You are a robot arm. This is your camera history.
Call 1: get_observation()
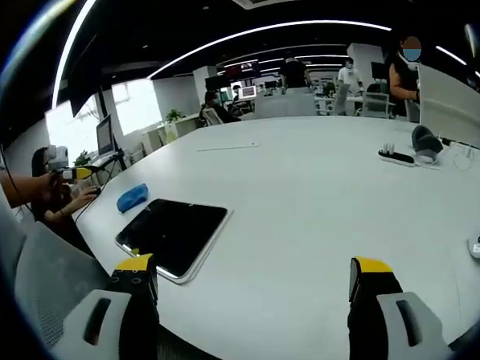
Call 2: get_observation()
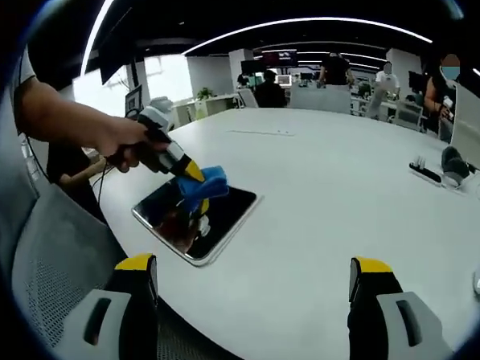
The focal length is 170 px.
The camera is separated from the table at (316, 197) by 10.5 inches.
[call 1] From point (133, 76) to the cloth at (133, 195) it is 204.3 inches.
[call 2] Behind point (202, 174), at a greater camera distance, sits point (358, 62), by 117.8 inches.
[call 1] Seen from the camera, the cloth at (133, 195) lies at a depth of 15.5 inches.
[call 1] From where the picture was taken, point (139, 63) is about 115.7 inches away.
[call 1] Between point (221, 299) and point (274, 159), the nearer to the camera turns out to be point (221, 299).
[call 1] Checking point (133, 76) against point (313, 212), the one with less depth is point (313, 212).
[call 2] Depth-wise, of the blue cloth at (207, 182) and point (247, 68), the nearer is the blue cloth at (207, 182).
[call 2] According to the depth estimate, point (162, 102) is 11.2 inches from the camera.
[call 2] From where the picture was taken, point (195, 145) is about 21.4 inches away.
